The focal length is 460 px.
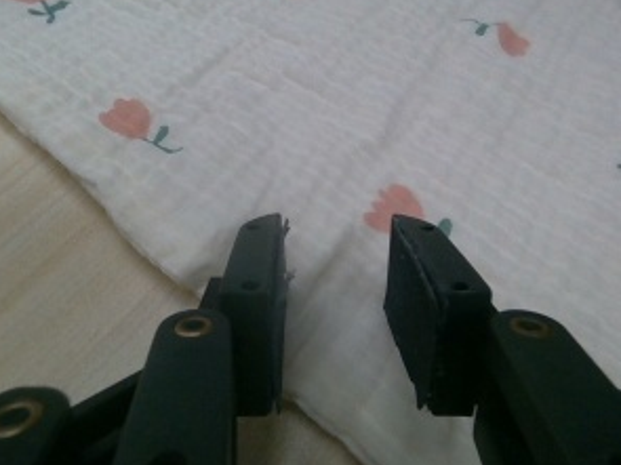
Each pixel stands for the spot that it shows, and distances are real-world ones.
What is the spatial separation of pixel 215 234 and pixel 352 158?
47mm

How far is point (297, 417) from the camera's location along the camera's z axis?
0.09 metres

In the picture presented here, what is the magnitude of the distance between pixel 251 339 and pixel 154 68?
0.11 metres

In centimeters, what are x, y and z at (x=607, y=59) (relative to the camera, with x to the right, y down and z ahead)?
(12.0, -7.0, 18.7)

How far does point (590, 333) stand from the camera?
10.6cm

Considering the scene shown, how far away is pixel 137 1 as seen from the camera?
0.17 metres

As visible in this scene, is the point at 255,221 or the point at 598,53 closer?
the point at 255,221

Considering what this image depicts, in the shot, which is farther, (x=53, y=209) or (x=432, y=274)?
(x=53, y=209)

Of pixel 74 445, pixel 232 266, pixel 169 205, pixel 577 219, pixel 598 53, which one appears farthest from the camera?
pixel 598 53

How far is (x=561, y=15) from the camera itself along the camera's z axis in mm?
197

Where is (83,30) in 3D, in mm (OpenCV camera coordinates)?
(-80, -71, 155)

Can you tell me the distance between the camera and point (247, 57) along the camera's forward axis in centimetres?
15.6

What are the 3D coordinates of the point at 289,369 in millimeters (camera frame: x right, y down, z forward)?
(-4, 27, 92)

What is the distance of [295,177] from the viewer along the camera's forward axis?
122 mm

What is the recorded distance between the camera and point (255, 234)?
0.09 m

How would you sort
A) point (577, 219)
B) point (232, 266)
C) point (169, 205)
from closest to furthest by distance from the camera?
point (232, 266), point (169, 205), point (577, 219)

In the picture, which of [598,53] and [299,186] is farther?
[598,53]

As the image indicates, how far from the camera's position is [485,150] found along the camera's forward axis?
0.480 feet

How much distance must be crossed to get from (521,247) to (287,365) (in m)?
0.07

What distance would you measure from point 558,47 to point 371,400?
16.9 cm

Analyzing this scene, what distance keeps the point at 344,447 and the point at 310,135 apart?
8.4 centimetres

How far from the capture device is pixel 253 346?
2.84 inches

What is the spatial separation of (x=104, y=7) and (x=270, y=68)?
68mm
